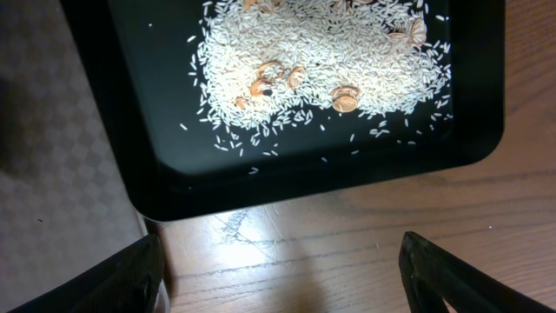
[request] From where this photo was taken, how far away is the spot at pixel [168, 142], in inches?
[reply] 9.1 in
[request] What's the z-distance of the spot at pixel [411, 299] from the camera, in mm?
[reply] 88 mm
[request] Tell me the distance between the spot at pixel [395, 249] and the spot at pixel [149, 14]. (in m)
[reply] 0.290 m
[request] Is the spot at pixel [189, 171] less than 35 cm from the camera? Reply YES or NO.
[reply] YES
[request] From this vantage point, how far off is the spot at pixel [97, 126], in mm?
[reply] 227 mm
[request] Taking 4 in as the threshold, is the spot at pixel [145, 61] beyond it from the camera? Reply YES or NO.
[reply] YES
